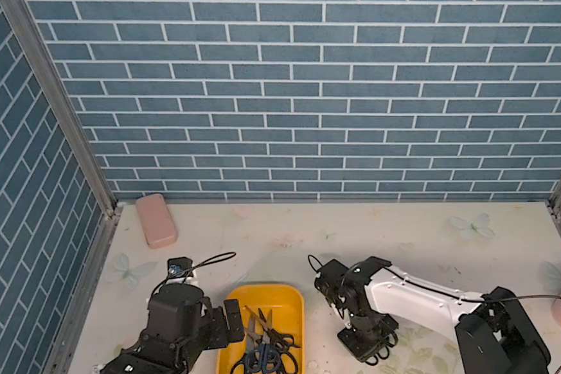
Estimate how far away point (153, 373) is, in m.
0.55
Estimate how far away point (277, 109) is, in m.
1.06
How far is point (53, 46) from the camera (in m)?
0.94
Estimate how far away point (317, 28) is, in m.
0.91
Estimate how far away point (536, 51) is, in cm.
95.6
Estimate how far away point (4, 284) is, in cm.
85.4
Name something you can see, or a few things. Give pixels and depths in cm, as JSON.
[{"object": "pink pencil case", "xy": [157, 222], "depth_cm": 116.9}]
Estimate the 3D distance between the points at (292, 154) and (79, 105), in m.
0.49
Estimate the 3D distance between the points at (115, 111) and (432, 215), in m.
0.80
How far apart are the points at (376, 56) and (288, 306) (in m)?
0.55
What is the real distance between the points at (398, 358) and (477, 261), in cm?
33.4
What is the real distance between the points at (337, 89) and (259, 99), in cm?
17.1
